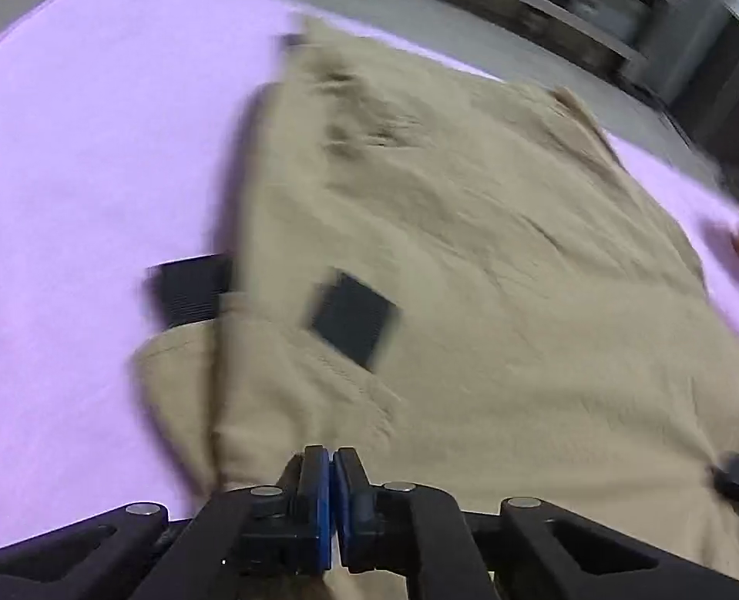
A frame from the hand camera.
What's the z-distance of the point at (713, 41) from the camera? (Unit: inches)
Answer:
About 74.3 in.
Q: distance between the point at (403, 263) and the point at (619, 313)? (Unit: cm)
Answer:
About 12.2 cm.
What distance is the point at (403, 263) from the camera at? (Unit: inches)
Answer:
About 8.4 in.
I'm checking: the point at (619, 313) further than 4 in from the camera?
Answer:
Yes.
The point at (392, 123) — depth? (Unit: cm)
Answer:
About 27.9 cm.
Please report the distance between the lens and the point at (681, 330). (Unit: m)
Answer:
About 0.276 m.
